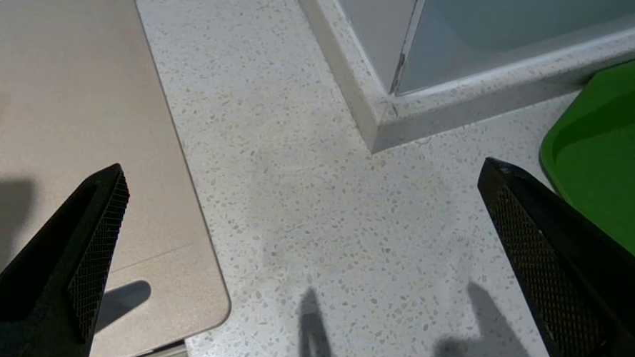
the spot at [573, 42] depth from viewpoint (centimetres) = 36.5
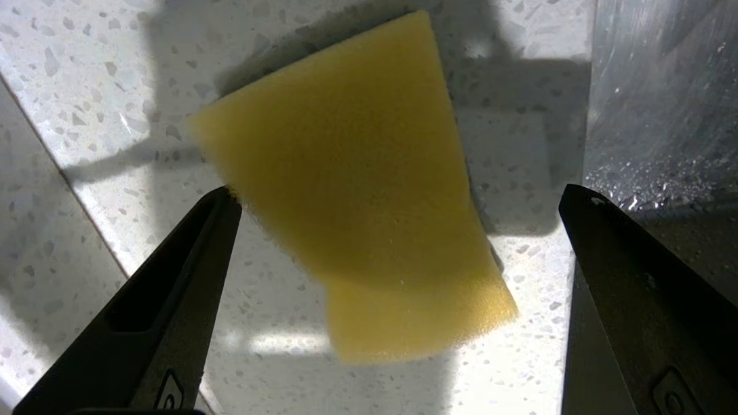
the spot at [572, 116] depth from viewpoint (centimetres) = 12.0
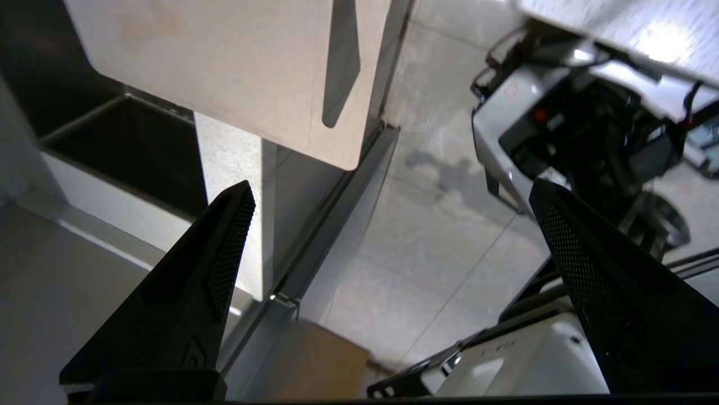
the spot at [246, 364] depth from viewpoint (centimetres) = 73.6
